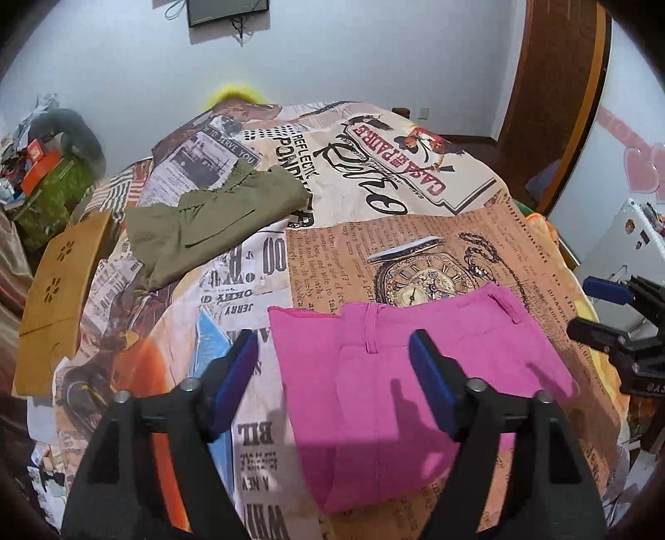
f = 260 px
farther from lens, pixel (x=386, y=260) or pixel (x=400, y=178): Pixel (x=400, y=178)
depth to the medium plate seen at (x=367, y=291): Not in view
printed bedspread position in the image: (x=416, y=233)
